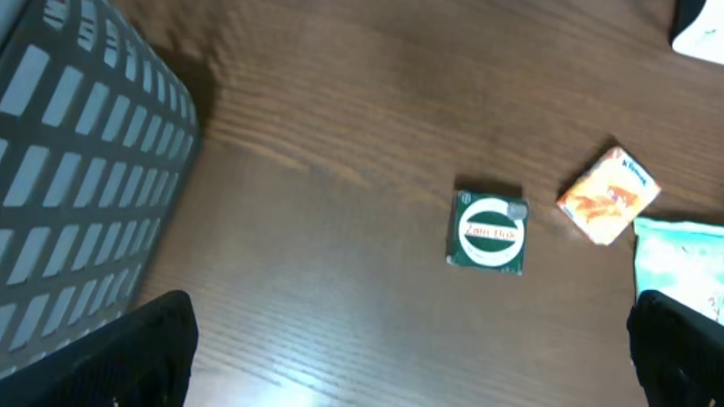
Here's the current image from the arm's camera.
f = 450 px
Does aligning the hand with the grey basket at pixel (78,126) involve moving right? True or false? False
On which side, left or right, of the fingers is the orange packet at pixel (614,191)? I'd say right.
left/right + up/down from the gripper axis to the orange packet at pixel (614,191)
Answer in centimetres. You'd move 17.9 centimetres right and 12.6 centimetres down.
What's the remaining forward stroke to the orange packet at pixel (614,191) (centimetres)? 26.6 centimetres along the approach axis.
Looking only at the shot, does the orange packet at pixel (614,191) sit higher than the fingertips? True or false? True.
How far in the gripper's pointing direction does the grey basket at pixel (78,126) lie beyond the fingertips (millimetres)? 126 millimetres from the fingertips.
